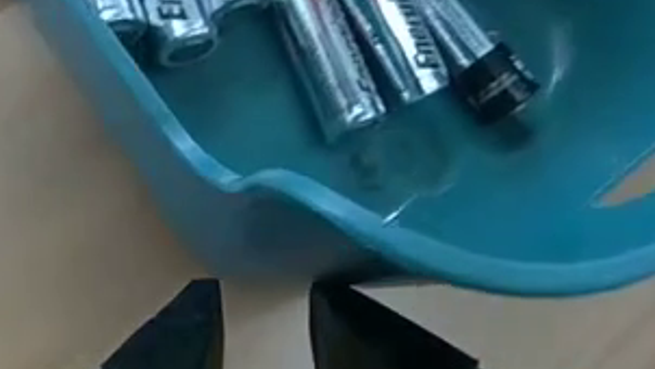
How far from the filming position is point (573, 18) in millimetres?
188

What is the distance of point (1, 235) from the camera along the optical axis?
0.131 meters

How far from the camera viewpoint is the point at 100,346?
13.3 cm

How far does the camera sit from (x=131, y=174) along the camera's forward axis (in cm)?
14.5

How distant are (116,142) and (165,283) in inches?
1.24

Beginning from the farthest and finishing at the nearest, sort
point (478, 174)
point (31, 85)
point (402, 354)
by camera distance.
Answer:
point (478, 174) → point (31, 85) → point (402, 354)

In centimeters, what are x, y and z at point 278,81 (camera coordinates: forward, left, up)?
(16.1, 1.2, 2.4)

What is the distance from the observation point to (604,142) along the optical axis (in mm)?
172

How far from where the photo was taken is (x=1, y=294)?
0.128 meters

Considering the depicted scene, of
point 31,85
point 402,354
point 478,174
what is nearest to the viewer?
point 402,354

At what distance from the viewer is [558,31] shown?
0.190 metres

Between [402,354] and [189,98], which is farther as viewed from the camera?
[189,98]

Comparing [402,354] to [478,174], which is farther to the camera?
[478,174]

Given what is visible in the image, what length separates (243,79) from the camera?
0.158 metres

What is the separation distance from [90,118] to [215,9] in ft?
0.116

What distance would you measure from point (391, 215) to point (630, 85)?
6.4 centimetres

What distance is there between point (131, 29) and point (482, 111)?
0.084 meters

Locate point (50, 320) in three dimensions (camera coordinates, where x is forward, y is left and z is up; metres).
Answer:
(0.130, 0.054, -0.027)

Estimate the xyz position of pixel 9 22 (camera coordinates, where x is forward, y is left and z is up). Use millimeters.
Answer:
(144, 69, 35)

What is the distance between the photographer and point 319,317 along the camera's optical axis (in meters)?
0.101

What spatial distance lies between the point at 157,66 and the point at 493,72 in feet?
0.253

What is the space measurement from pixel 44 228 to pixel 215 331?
0.217ft

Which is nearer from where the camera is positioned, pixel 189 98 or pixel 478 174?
pixel 189 98
